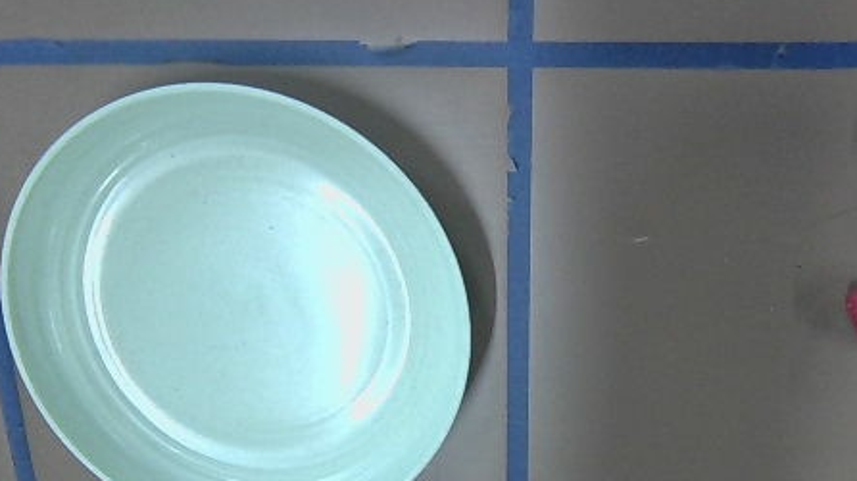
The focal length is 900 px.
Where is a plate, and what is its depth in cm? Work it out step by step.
Location: (237, 306)
Opposite edges: (18, 202), (451, 419)
Size in the image = sqrt((451 - 18)**2 + (419 - 202)**2) = 484 px
True size ~ 19.4 cm
Distance = focal length * true size / size in the image = 900 * 19.4 / 484 = 36.1 cm
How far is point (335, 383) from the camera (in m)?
0.394
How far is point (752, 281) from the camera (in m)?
0.371
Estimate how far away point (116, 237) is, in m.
0.378
